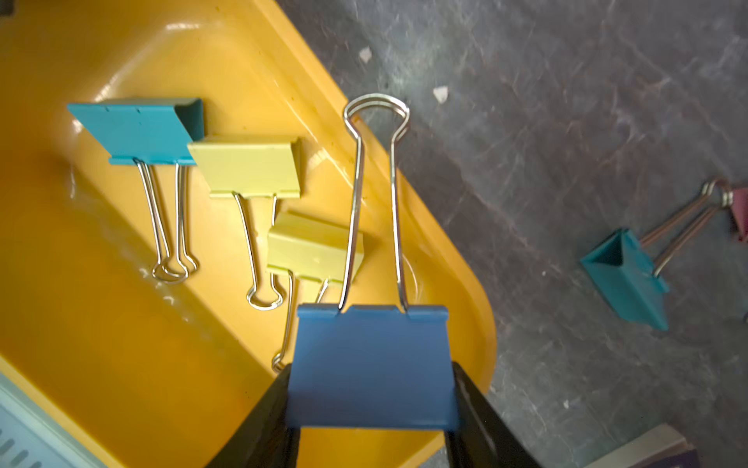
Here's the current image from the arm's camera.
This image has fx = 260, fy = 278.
- Which side edge, right or left, would the yellow clip at [250, 166] leave the frame through if it took the longest horizontal path out? Format: JSON
- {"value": "right"}
- If the yellow clip at [250, 166] is the target, which direction of camera turn would worsen the aim, left or right? Format: JSON
- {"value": "right"}
